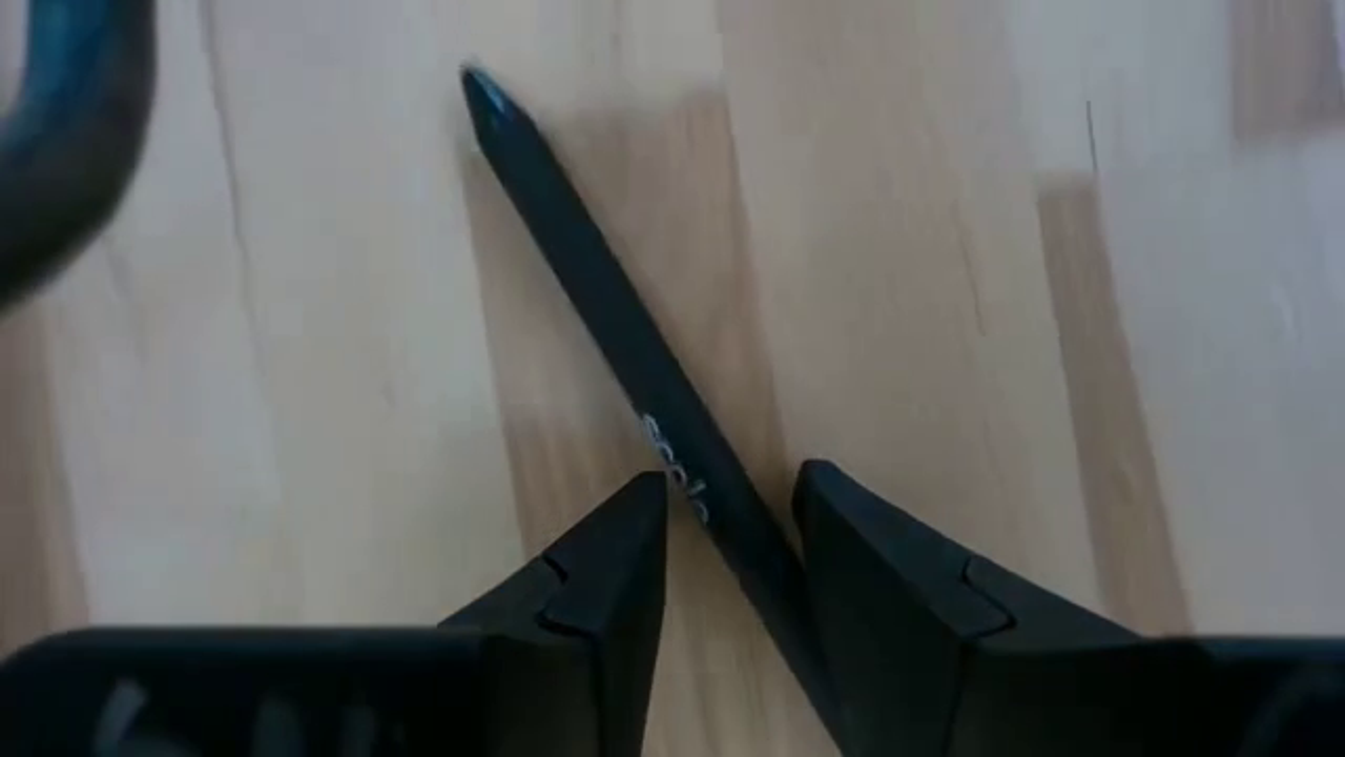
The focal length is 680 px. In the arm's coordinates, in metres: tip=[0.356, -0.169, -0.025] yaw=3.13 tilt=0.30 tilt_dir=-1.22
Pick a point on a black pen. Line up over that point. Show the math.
Black pen: at (610, 284)
Spot straight below the gripper: (739, 503)
Gap right in the image ≈ -0.015 m
Gap up in the image ≈ 0.034 m
Image right, in the arm's axes = (cos(yaw), sin(yaw)) = (cos(3.13), sin(3.13)) = (-1.000, 0.012)
Image up, in the arm's axes = (-sin(yaw), cos(yaw)) = (-0.012, -1.000)
Move = gap right × image right + gap up × image up = -0.015 × (-1.000, 0.012) + 0.034 × (-0.012, -1.000) = (0.015, -0.034) m
Target = tip + move = (0.356, -0.169) + (0.015, -0.034) = (0.371, -0.203) m
Length of the move = √(0.015² + (-0.034)²) = 0.037 m
Lined up before the move (within 0.02 m)? 0.037 ≥ 0.02, so no
